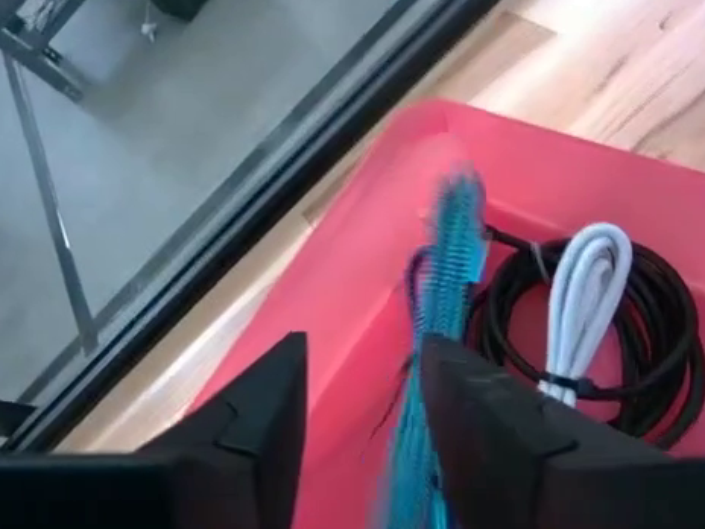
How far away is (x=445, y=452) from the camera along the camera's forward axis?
0.090 meters

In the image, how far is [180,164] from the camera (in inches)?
71.17

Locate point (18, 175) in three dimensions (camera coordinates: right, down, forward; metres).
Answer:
(-1.696, -0.453, 2.380)

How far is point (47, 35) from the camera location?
7.209ft

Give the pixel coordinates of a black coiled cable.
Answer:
[634,347]

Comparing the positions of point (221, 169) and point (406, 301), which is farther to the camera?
point (221, 169)

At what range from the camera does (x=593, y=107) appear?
9.85 inches

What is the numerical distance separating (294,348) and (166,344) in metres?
0.253

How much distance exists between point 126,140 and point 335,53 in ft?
3.240

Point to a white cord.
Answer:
(590,294)

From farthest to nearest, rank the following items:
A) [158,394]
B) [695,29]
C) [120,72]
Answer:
[120,72] → [158,394] → [695,29]

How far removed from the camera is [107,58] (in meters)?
2.442

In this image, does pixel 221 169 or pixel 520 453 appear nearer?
pixel 520 453

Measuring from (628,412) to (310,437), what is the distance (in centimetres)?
14.2

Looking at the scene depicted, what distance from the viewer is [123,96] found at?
2.215m

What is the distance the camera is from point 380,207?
22.9 cm

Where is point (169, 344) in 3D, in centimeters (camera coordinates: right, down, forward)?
(-12.1, 5.3, 31.6)

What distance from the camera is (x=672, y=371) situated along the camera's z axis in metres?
0.174

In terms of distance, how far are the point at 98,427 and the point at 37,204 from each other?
2.312 metres
